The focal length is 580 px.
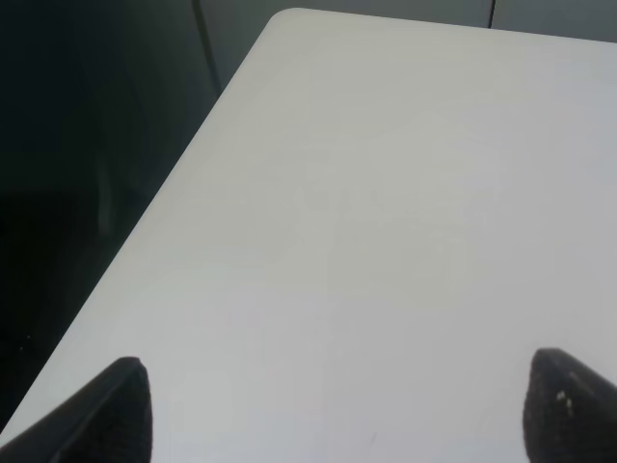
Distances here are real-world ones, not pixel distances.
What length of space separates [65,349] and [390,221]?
10.39 inches

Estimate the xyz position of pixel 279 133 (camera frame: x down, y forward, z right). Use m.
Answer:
(-0.090, 0.556, -0.027)

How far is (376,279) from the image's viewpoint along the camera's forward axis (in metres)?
0.443

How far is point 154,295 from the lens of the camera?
17.56 inches

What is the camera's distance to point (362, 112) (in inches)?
22.40

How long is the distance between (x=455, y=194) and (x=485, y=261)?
72mm

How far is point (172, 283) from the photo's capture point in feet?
1.486

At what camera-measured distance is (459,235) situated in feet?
1.525

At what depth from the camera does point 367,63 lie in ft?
2.033

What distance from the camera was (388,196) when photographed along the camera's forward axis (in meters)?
0.496

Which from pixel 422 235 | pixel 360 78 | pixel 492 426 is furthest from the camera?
pixel 360 78

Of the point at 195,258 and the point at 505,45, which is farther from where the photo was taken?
the point at 505,45

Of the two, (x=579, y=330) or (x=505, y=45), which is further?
(x=505, y=45)

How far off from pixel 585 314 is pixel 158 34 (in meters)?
0.785

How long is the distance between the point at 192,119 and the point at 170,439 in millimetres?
825

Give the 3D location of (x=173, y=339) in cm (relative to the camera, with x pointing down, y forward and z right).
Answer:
(7.9, 42.1, -9.6)

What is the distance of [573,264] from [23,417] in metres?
0.401

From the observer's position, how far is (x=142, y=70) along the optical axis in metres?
0.971

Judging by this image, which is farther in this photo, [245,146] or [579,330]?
[245,146]

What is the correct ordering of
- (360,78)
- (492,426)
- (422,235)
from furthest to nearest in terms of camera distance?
(360,78), (422,235), (492,426)

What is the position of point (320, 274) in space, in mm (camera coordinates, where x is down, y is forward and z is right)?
(35, 449, 10)

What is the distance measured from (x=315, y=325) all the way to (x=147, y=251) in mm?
154

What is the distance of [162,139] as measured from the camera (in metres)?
1.105
